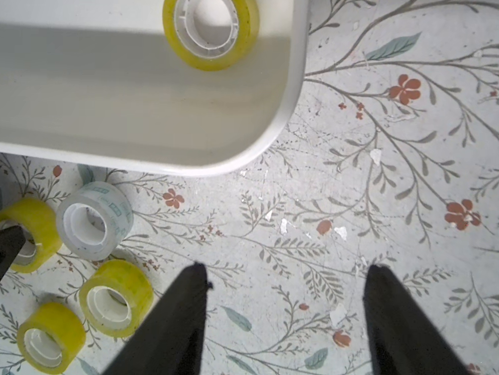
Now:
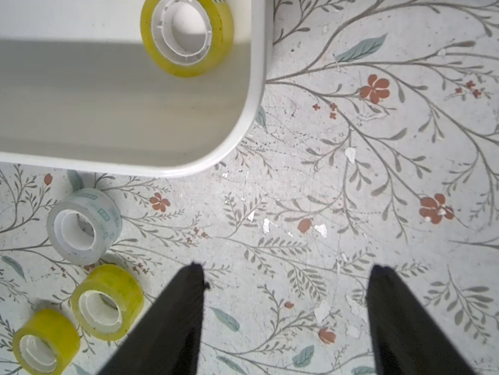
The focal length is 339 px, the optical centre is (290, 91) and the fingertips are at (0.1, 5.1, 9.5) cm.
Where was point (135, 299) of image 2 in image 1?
[145, 296]
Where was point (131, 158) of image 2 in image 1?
[148, 155]
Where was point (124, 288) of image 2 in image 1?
[134, 285]
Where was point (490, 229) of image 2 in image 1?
out of view
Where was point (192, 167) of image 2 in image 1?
[216, 167]
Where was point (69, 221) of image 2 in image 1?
[79, 215]
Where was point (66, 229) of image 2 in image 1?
[76, 223]
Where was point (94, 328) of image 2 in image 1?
[102, 324]
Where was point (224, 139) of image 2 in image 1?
[254, 140]
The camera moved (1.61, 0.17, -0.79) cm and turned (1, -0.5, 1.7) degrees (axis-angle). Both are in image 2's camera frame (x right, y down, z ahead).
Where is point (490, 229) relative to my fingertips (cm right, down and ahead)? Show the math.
Same point in image 1: out of view, so can't triangulate
Depth ≈ 19.7 cm
Right of the camera ≈ 11.7 cm
Down from the camera ≈ 7.5 cm
From the fingertips = (right, down, depth) − fingertips = (11.7, 7.5, 19.7) − (0.1, 5.1, 9.5) = (11.6, 2.4, 10.2) cm
Would the fingertips close on that exact spot? no
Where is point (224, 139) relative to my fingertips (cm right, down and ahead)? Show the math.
Same point in image 1: (254, 140)
Lens distortion: small
Corrected for the turn = (254, 140) rotated by (-1, 0.5, -1.7) degrees = (258, 147)
Parallax in x = 258 − 224 = 34 px
Pixels from centre = 258 − 290 = -32 px
Depth = (focal length × move right − pixels from centre × move ahead) / parallax = (339 × 1.61 − (-32) × (-0.79)) / 34 = (545.79 − 25.28) / 34 = 520.51 / 34 = 15.3 cm
Right of the camera ≈ -3.0 cm
Down from the camera ≈ 2.0 cm
From the fingertips = (right, down, depth) − fingertips = (-3.0, 2.0, 15.3) − (0.1, 5.1, 9.5) = (-3.1, -3.1, 5.8) cm
Would the fingertips close on that exact spot? no
